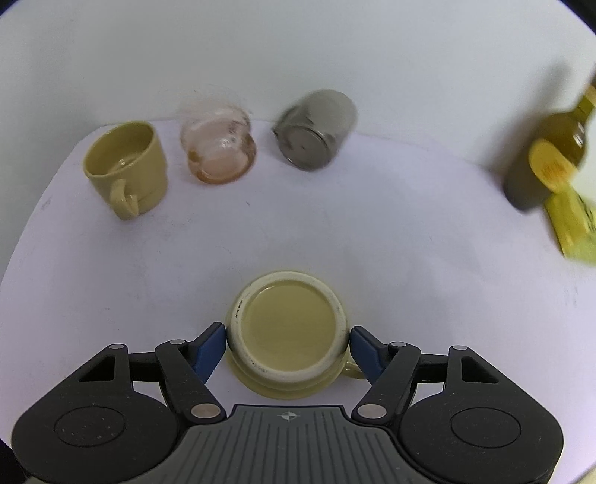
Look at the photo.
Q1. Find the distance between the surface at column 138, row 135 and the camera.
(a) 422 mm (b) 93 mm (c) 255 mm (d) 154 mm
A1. c

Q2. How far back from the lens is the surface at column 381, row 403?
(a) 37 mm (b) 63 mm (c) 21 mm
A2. b

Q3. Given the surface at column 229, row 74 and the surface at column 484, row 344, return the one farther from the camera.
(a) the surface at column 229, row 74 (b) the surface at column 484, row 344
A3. a

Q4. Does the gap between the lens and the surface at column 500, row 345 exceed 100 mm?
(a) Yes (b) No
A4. a

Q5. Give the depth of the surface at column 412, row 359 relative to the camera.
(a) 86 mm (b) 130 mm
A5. a

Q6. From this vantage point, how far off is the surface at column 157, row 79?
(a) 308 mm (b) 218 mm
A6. a

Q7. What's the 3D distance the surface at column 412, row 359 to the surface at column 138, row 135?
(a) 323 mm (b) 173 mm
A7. a

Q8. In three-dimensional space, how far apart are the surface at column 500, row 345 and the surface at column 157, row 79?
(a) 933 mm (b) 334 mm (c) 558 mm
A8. c

